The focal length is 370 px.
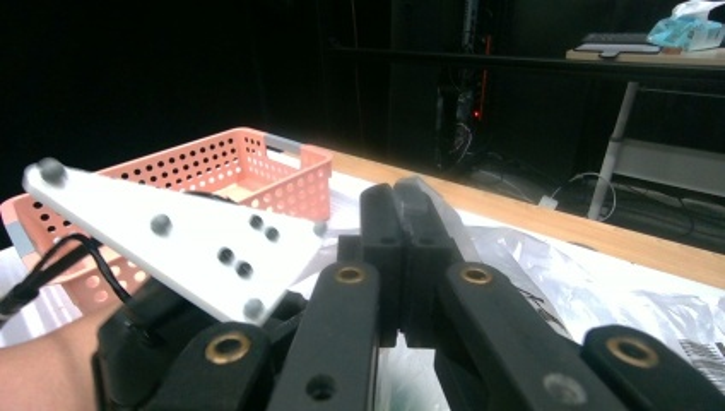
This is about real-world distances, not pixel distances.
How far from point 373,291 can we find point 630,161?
1.770 m

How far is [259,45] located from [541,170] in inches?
55.75

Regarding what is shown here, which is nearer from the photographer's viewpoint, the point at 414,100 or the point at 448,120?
the point at 414,100

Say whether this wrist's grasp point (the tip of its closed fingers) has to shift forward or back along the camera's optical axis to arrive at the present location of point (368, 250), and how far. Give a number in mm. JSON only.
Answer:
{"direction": "back", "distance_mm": 31}

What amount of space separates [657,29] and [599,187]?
636 mm

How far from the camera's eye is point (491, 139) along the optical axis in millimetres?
2081

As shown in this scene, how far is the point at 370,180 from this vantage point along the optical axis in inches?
23.22

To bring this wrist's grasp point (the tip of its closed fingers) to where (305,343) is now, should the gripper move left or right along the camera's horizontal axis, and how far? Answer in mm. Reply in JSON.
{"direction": "left", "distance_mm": 17}

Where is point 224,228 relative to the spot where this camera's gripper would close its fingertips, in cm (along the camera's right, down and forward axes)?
(-5.4, 0.1, 1.0)

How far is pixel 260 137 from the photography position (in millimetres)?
527

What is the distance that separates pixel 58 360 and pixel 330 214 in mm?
362

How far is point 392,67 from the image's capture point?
141.1 centimetres

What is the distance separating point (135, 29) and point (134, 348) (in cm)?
120.2

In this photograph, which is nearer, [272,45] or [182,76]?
[182,76]

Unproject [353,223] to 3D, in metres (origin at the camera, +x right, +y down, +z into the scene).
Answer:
(-0.011, 0.023, 0.466)

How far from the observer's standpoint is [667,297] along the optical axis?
0.312 meters

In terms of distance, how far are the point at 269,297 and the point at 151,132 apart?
122.4 cm

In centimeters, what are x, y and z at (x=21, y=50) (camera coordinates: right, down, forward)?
(-79.9, -36.3, 86.9)

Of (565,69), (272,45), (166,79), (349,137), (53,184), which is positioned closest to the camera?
(53,184)

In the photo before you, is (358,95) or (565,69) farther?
(358,95)

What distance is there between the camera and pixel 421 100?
1630mm

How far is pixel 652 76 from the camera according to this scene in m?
0.827

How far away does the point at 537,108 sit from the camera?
176.8cm

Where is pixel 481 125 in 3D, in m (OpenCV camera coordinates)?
(0.671, -0.445, 2.083)

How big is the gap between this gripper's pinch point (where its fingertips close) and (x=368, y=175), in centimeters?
49.9

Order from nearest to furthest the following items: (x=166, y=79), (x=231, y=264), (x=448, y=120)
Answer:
(x=231, y=264) < (x=166, y=79) < (x=448, y=120)

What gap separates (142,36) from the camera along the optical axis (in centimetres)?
105.6
